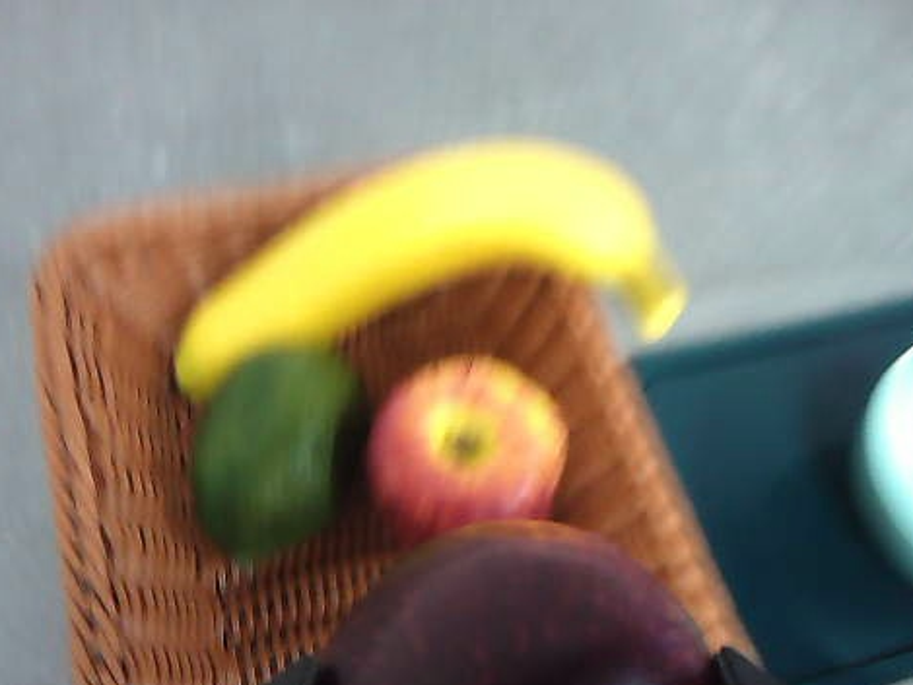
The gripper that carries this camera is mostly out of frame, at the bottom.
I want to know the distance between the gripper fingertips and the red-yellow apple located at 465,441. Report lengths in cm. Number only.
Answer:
17.8
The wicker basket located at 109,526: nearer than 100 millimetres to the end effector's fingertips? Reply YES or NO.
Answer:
NO.
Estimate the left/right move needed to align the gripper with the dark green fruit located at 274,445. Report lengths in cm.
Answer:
left 8.5
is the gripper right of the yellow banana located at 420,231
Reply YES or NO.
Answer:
YES.
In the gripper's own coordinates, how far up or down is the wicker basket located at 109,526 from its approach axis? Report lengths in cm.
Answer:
down 4.9
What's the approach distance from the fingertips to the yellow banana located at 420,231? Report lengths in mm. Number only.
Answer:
225
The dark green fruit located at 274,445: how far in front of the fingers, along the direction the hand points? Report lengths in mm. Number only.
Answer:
180
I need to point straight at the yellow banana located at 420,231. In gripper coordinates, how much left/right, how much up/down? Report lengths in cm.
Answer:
left 3.8 / up 3.9
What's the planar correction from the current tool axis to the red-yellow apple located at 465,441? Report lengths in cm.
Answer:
left 2.0 / down 2.5
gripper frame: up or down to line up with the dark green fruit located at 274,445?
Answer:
down
